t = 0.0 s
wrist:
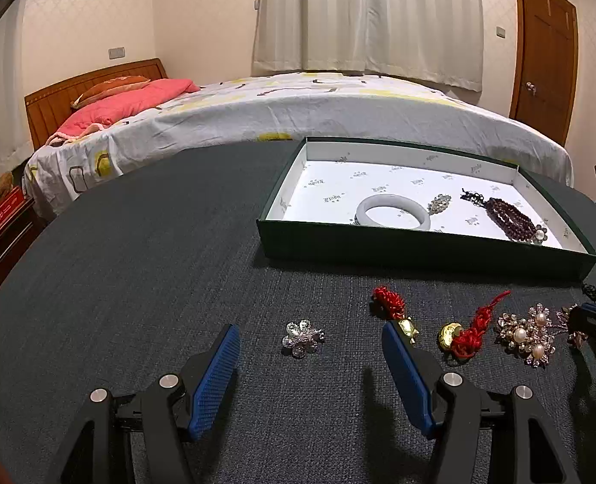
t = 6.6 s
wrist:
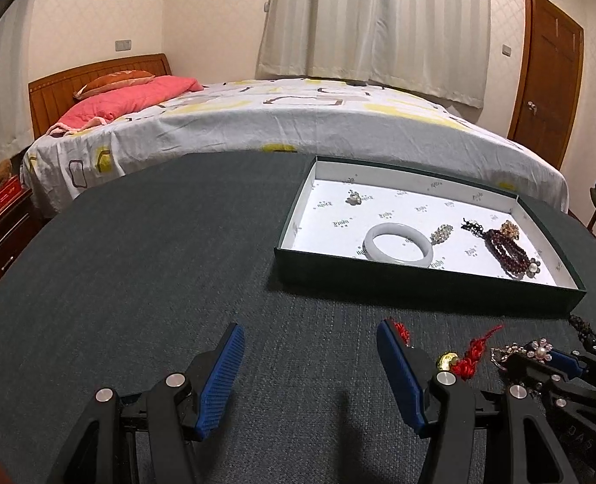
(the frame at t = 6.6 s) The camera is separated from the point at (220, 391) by 81 mm.
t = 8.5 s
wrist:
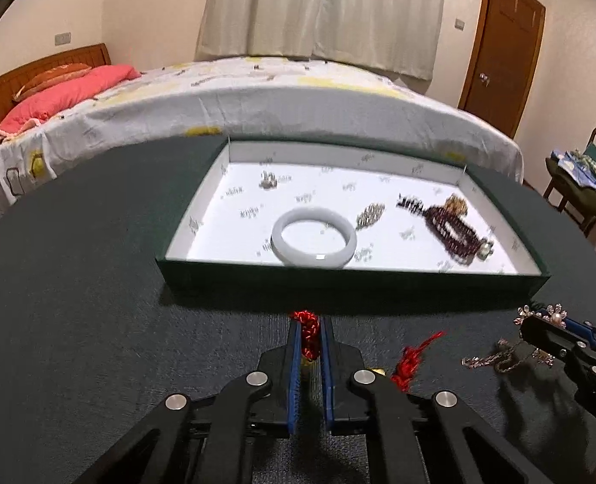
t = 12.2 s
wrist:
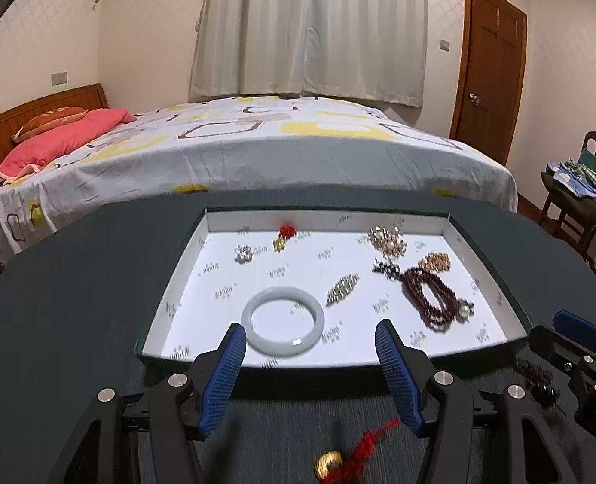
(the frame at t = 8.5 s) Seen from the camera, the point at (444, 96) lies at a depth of 1655 mm.
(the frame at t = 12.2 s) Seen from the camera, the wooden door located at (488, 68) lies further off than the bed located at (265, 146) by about 909 mm.
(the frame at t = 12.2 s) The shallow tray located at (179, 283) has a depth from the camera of 234 mm.
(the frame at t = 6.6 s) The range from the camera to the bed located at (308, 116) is 528 mm.
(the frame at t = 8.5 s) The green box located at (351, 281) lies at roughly 154 mm from the camera.
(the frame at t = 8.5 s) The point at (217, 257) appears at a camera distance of 195 mm.
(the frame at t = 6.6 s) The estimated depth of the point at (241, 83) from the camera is 1501 mm.
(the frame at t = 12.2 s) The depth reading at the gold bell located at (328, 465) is 113 mm.
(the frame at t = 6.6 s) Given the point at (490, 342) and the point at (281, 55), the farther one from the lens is the point at (281, 55).
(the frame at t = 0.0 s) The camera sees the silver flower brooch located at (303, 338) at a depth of 136 mm.
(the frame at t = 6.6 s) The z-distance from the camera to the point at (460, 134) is 476 mm.
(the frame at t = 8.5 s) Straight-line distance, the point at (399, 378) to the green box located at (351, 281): 64 mm.
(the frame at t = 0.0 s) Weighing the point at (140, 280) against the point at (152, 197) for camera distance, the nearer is the point at (140, 280).
